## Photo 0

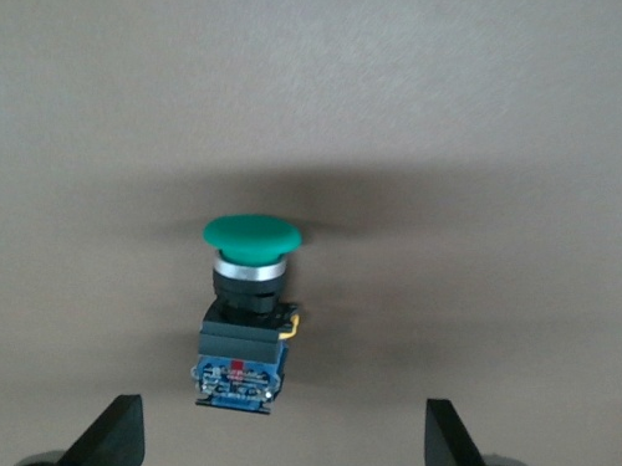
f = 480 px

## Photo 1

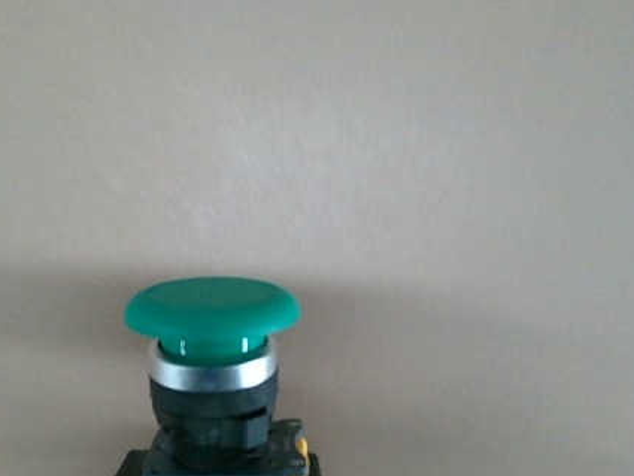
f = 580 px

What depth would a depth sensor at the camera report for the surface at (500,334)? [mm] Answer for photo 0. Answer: roughly 214 mm
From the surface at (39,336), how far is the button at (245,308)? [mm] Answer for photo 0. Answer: roughly 113 mm
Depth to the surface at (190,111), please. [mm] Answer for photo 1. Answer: roughly 226 mm
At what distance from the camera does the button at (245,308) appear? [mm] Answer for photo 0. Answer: roughly 194 mm
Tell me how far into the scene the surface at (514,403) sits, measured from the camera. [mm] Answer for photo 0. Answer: roughly 221 mm
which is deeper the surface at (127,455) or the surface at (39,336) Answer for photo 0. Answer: the surface at (39,336)
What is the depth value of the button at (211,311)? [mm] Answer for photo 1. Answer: roughly 131 mm
